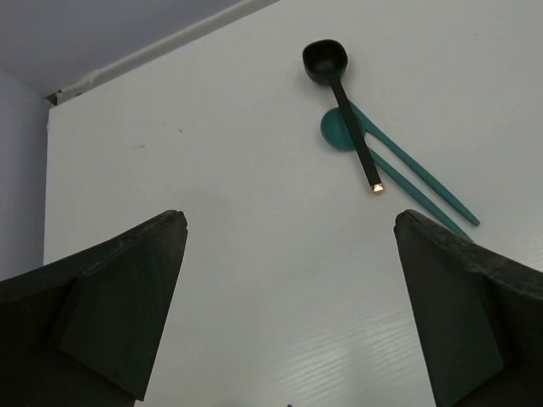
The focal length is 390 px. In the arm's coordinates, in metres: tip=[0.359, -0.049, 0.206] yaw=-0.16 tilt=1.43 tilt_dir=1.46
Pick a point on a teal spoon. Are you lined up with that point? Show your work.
Teal spoon: pixel (335, 133)
Going straight down, the gripper lands at: (366, 311)
Error right in the picture ≈ -0.014 m
Error up in the picture ≈ 0.163 m
Picture right, in the arm's axes = (cos(yaw), sin(yaw)) = (cos(-0.16), sin(-0.16)) = (0.987, -0.159)
Picture up, in the arm's axes = (-sin(yaw), cos(yaw)) = (0.159, 0.987)
Move = error right × picture right + error up × picture up = -0.014 × (0.987, -0.159) + 0.163 × (0.159, 0.987) = (0.012, 0.163) m
Goal = tip + move = (0.359, -0.049) + (0.012, 0.163) = (0.371, 0.114) m
Length of the move = √(0.012² + 0.163²) = 0.163 m
Lined up (within 0.02 m)? 0.163 ≥ 0.02, so no
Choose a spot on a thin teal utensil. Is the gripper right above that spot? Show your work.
Thin teal utensil: pixel (368, 126)
Going straight down, the gripper lands at: (366, 311)
Error right in the picture ≈ 0.018 m
Error up in the picture ≈ 0.170 m
Picture right, in the arm's axes = (cos(yaw), sin(yaw)) = (cos(-0.16), sin(-0.16)) = (0.987, -0.159)
Picture up, in the arm's axes = (-sin(yaw), cos(yaw)) = (0.159, 0.987)
Move = error right × picture right + error up × picture up = 0.018 × (0.987, -0.159) + 0.170 × (0.159, 0.987) = (0.045, 0.165) m
Goal = tip + move = (0.359, -0.049) + (0.045, 0.165) = (0.404, 0.116) m
Length of the move = √(0.045² + 0.165²) = 0.171 m
Lined up (within 0.02 m)? 0.171 ≥ 0.02, so no
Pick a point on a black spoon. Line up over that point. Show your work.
Black spoon: pixel (324, 55)
Going straight down, the gripper lands at: (366, 311)
Error right in the picture ≈ -0.019 m
Error up in the picture ≈ 0.253 m
Picture right, in the arm's axes = (cos(yaw), sin(yaw)) = (cos(-0.16), sin(-0.16)) = (0.987, -0.159)
Picture up, in the arm's axes = (-sin(yaw), cos(yaw)) = (0.159, 0.987)
Move = error right × picture right + error up × picture up = -0.019 × (0.987, -0.159) + 0.253 × (0.159, 0.987) = (0.021, 0.253) m
Goal = tip + move = (0.359, -0.049) + (0.021, 0.253) = (0.380, 0.204) m
Length of the move = √(0.021² + 0.253²) = 0.254 m
Lined up to begin with (within 0.02 m)? 0.254 ≥ 0.02, so no
